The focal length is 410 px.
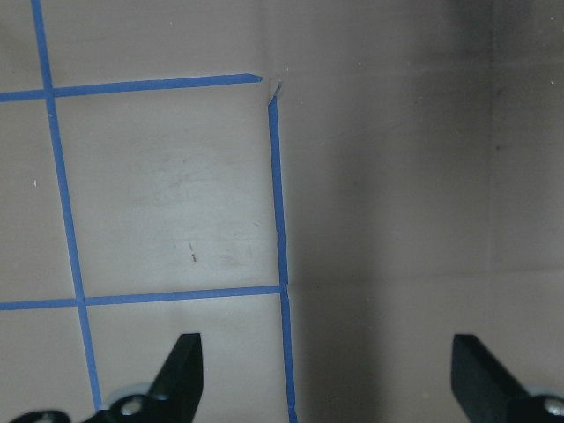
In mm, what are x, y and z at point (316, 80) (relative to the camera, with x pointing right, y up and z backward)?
(35, 142, -439)

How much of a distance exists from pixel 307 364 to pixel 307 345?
0.03 metres

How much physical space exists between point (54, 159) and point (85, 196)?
0.05m

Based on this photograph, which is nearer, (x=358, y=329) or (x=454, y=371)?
(x=454, y=371)

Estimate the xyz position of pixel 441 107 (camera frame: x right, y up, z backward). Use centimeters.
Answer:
(17.1, 11.5, -44.4)

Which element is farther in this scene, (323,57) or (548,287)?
(548,287)

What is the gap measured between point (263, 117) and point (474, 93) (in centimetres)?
22.9

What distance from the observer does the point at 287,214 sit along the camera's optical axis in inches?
18.27

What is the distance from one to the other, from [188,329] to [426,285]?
28.7 centimetres

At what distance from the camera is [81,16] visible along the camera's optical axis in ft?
1.40

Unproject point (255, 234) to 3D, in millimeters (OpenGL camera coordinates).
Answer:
(-34, -25, -468)

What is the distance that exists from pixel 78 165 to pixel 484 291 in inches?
19.12

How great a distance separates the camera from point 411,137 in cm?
44.9

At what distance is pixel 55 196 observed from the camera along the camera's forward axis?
46.0cm

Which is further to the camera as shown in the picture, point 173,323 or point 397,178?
point 173,323

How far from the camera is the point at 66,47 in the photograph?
1.420 feet

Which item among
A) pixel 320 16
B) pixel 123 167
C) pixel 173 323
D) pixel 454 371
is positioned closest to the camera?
pixel 454 371

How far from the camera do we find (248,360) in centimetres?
49.4

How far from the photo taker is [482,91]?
0.44m

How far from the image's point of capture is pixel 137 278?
47.7 centimetres

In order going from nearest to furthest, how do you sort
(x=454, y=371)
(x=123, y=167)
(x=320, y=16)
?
1. (x=454, y=371)
2. (x=320, y=16)
3. (x=123, y=167)

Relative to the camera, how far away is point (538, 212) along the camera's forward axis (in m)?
0.46

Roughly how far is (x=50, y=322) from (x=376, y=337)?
0.39m
